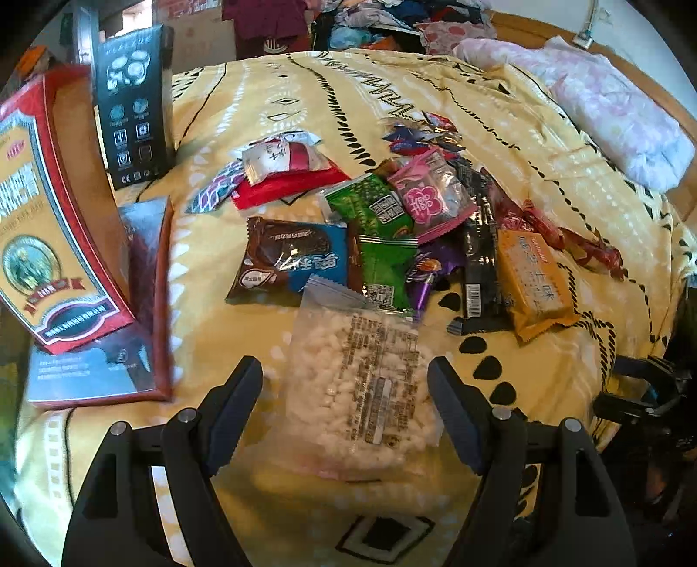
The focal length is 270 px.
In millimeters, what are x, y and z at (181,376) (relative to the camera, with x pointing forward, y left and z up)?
(123, 93, -48)

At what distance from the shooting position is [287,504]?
0.286 feet

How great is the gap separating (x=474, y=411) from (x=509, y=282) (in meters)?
0.121

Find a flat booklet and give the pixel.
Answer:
(100, 371)

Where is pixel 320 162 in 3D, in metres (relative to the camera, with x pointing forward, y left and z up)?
(0.213, 0.024, 0.111)

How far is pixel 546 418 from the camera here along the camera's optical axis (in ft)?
0.363

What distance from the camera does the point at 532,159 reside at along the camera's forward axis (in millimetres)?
362

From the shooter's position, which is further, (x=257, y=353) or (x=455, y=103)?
(x=455, y=103)

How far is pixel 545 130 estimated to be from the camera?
1.425 feet

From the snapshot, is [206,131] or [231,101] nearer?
[206,131]

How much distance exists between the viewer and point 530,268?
0.546 ft

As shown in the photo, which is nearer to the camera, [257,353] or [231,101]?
[257,353]

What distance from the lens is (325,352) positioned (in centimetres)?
12.6

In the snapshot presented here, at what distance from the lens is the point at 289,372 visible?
127 millimetres

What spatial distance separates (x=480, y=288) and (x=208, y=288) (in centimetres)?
18.1

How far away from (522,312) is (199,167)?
12.05 inches

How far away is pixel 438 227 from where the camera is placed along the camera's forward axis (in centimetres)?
18.5

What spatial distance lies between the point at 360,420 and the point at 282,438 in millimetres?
38
